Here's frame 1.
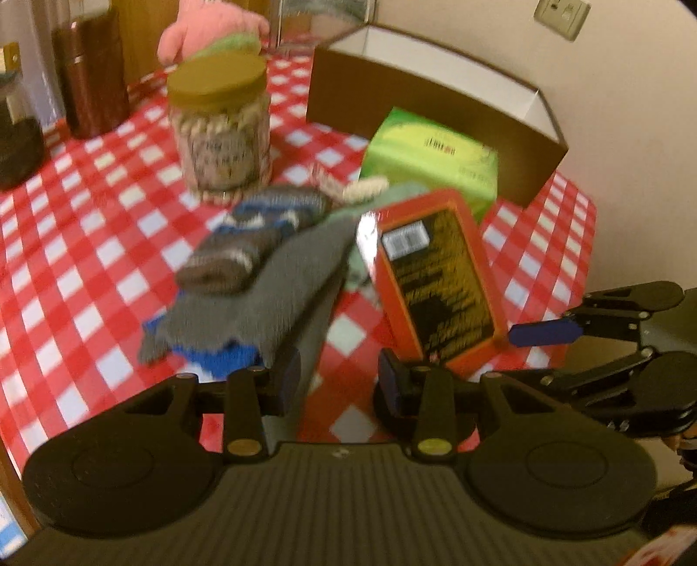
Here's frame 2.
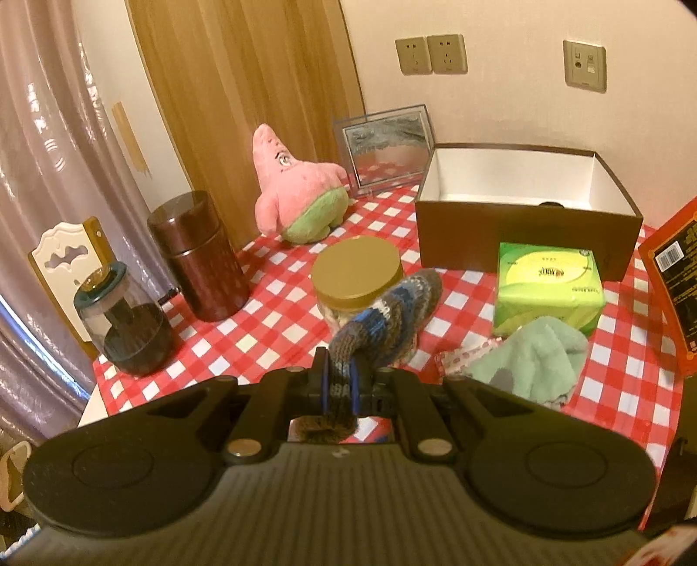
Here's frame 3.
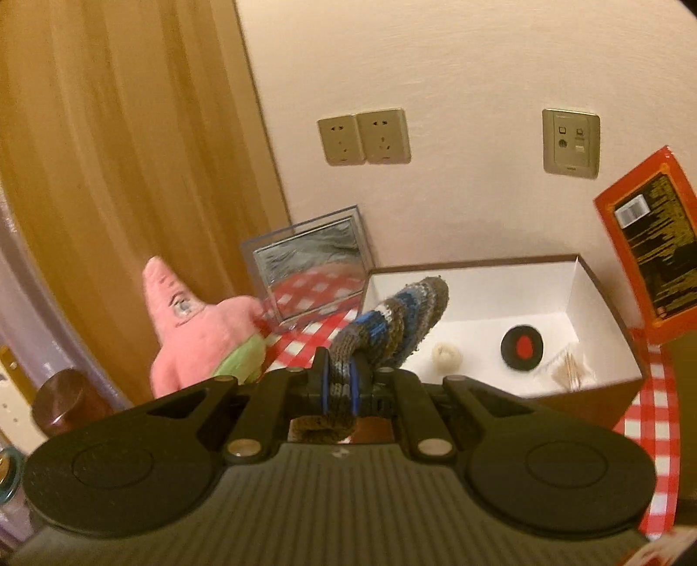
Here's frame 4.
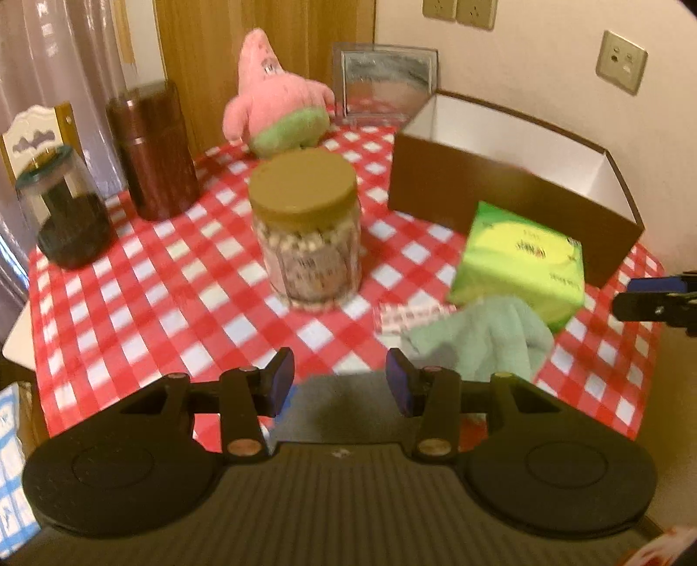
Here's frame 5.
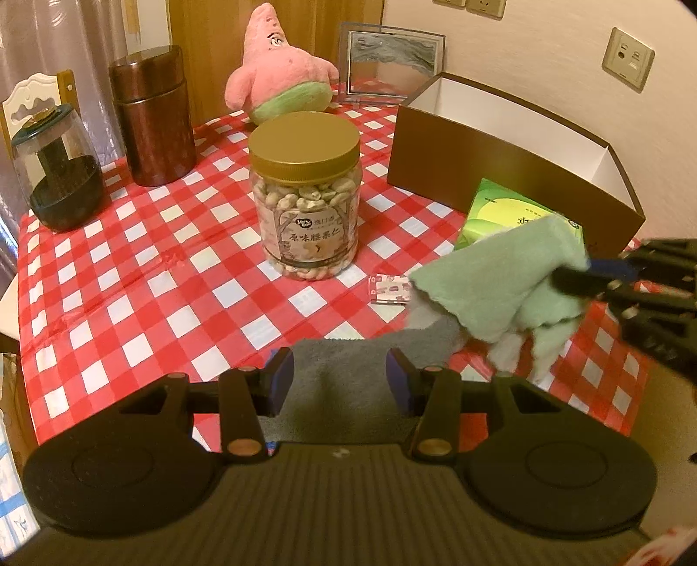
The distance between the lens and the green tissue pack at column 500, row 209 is 0.283 m.
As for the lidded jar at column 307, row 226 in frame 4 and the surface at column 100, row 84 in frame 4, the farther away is the surface at column 100, row 84 in frame 4.
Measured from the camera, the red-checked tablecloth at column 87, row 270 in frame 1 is 0.247 m away.
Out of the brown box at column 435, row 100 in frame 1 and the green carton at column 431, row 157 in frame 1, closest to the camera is the green carton.
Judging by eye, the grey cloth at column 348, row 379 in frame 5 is 0.237 m from the camera.
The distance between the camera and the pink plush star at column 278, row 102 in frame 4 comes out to 0.455 m.
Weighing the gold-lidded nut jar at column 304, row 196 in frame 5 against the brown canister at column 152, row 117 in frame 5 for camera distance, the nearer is the gold-lidded nut jar.
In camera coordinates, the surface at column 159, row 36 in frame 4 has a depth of 0.358 m.
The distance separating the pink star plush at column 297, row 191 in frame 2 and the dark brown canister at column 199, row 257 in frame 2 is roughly 0.208 m.
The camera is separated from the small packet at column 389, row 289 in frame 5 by 0.314 m.
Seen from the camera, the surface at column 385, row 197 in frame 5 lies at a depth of 0.413 m.
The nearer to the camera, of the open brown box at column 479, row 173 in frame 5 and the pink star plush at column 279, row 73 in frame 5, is the open brown box.
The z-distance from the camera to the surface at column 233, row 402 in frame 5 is 0.072 m.
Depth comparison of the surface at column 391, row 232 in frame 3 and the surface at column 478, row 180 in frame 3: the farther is the surface at column 391, row 232 in frame 3.
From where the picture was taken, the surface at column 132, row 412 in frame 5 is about 0.063 m away.
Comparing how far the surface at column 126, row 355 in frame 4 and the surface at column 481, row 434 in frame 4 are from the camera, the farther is the surface at column 126, row 355 in frame 4.
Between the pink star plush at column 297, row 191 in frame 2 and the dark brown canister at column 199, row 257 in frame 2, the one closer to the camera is the dark brown canister.
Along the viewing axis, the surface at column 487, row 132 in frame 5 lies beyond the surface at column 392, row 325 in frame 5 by 0.217 m.
